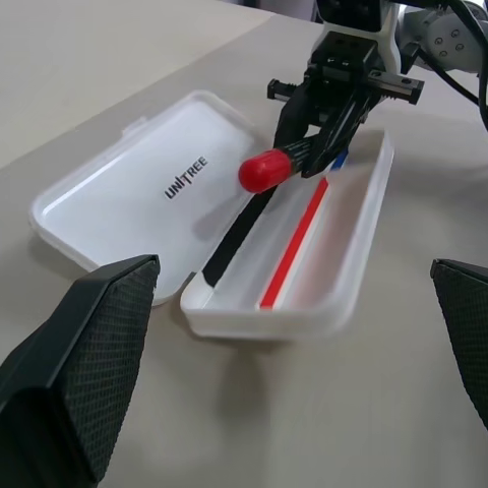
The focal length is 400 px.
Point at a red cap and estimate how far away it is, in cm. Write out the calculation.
Position in the image: (268, 168)
Edges: (257, 156), (273, 186)
Apparent size = sqrt((273 - 257)**2 + (186 - 156)**2) = 34 px
Real size ~ 1.7 cm
Depth = focal length * real size / apparent size = 400 * 1.7 / 34 = 20.0 cm
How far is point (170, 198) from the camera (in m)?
0.236
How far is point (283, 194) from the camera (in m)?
0.284
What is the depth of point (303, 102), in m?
0.257
